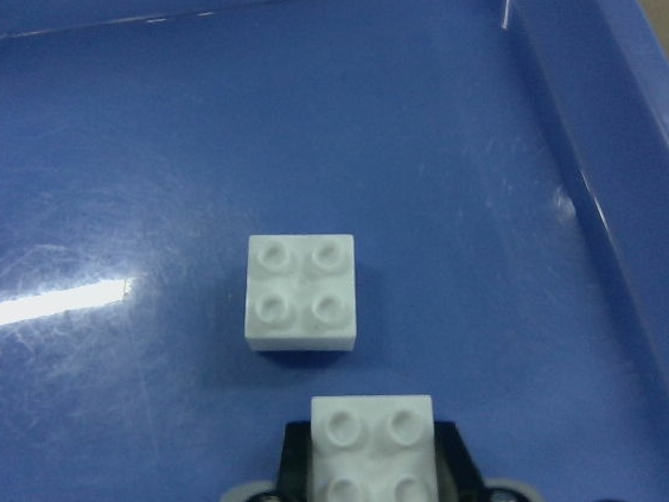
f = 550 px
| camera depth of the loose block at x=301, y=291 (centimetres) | 16.2 |
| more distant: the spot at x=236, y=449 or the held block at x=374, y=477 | spot at x=236, y=449 |
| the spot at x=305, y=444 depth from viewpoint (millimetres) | 142 |
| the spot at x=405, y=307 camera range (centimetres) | 18.1 |
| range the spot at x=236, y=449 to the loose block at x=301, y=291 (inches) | 2.0 |
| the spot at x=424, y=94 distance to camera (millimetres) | 213 |
